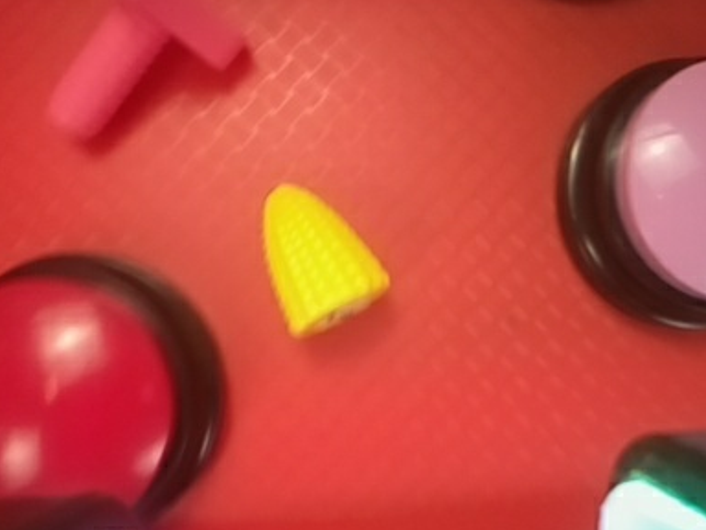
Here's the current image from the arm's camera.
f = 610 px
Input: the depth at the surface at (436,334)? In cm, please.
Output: Its depth is about 19.3 centimeters.
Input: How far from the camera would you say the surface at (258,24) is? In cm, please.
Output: Depth: 20.2 centimeters.
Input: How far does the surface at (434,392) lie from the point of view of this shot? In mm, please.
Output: Roughly 192 millimeters.
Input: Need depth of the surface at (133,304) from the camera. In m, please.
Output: Estimated at 0.169 meters.
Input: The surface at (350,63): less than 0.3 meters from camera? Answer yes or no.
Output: yes
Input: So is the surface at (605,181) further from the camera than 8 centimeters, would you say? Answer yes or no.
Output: yes
